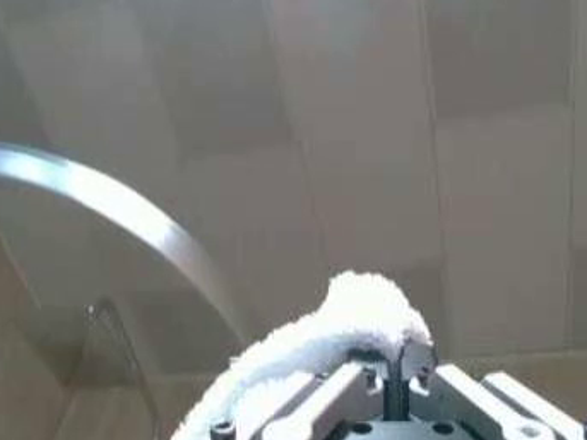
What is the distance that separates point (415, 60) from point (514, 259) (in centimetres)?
45.4

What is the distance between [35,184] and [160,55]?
36.7 centimetres

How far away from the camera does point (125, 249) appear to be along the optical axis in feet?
4.869

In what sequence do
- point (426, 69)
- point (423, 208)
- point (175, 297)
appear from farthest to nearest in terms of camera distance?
point (175, 297), point (423, 208), point (426, 69)

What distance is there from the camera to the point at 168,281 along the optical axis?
1.506 m

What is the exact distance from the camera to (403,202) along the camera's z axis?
1255 millimetres

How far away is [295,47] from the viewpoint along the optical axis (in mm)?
1125

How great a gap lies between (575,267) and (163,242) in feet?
3.025

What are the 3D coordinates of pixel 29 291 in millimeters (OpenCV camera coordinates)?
(-718, 147, 1651)

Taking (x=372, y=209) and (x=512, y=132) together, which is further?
(x=372, y=209)

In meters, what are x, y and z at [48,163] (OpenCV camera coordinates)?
(-0.382, -0.068, 0.934)

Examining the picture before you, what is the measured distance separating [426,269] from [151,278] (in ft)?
2.364

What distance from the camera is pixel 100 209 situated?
0.920m

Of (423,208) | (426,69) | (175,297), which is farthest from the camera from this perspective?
(175,297)

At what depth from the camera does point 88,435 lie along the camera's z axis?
170.3cm

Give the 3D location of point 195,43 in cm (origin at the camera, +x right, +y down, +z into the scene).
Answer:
(-19.4, -27.2, 116.8)

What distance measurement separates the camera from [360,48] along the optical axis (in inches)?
43.20

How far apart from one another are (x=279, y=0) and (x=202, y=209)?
0.464 m

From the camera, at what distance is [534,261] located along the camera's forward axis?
1.257 m

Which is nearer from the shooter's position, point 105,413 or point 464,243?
point 464,243

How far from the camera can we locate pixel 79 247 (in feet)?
5.015

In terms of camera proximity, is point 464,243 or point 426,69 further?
point 464,243

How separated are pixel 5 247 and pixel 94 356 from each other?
488 mm
